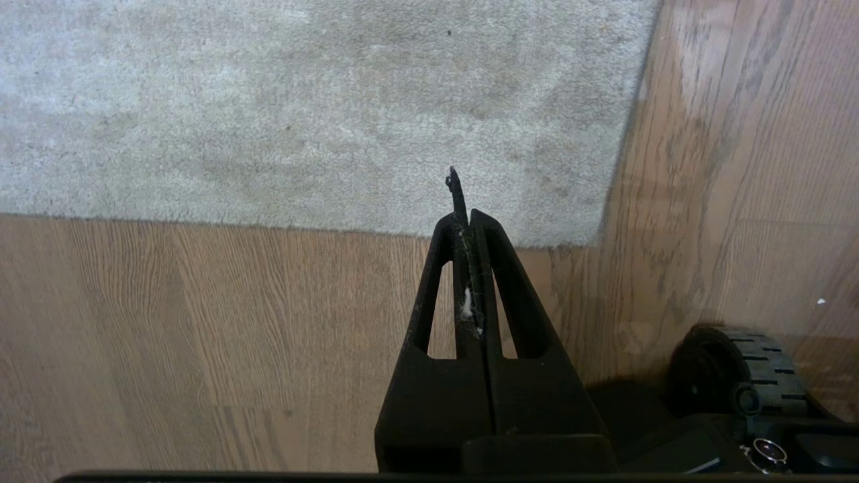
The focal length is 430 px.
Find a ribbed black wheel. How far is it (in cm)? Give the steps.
Position in the image: (726, 356)
Opposite edges: (669, 369), (794, 372)
Apparent size = √((794 - 669)² + (372 - 369)²) = 125 px
Actual size ≈ 13.5 cm
Distance = focal length · actual size / apparent size = 430 · 13.5 / 125 = 46.4 cm
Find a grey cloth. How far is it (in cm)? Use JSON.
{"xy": [266, 113], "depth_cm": 42.9}
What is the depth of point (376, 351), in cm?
56.3
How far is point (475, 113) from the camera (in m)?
0.42
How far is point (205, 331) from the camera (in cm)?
56.3
